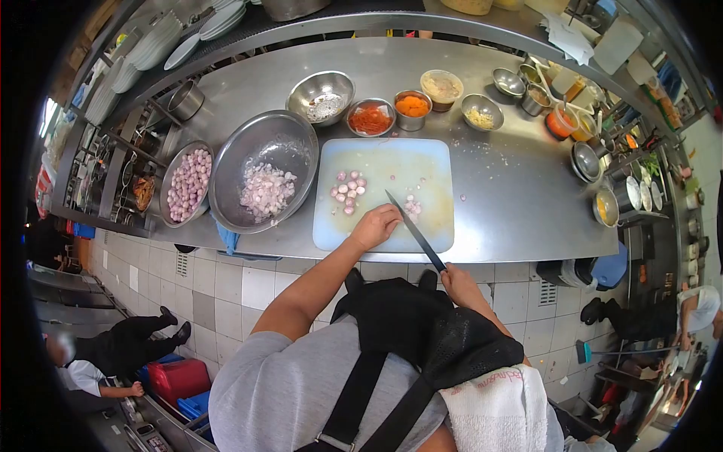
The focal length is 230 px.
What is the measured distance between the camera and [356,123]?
0.687m

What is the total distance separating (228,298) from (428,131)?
1718 millimetres

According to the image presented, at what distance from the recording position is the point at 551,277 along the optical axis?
140.9cm

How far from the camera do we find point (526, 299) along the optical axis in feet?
4.544

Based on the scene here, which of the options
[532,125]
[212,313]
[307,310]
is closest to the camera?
[307,310]

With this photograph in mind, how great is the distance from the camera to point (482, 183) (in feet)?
2.211

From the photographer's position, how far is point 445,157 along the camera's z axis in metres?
0.657

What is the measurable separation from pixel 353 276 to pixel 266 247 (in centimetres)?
82.7

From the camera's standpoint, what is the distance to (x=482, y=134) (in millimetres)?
715

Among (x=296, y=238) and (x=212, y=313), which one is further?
(x=212, y=313)

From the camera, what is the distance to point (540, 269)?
1413 millimetres

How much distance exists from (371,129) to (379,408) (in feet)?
2.299

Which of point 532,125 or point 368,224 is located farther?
point 532,125

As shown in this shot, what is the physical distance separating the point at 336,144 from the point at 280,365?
0.613 metres

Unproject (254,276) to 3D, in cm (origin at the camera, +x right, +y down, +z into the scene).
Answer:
(-91.8, 38.7, 144.7)

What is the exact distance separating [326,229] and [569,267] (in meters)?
1.304

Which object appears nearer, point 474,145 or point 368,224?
point 368,224

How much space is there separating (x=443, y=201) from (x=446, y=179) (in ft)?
0.220

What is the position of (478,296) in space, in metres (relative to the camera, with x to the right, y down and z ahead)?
(0.213, 0.165, 0.466)

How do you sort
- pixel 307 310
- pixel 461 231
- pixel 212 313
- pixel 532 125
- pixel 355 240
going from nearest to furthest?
pixel 307 310, pixel 355 240, pixel 461 231, pixel 532 125, pixel 212 313

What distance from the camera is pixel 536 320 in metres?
1.351

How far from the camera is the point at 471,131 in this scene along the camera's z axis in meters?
0.720

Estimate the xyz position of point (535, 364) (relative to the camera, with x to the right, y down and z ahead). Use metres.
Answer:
(1.226, 1.138, 1.296)
